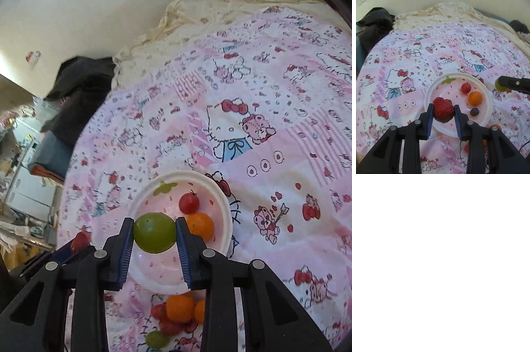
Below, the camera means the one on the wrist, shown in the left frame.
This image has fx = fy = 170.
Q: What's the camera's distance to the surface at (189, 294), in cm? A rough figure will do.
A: 19 cm.
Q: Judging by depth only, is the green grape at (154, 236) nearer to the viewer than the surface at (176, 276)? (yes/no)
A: Yes.
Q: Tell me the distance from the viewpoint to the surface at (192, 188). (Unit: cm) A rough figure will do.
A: 27 cm.
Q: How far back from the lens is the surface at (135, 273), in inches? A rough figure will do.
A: 9 in.
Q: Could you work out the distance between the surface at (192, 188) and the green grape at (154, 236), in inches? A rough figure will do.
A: 7 in.
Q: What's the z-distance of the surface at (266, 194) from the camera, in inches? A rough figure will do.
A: 7 in.
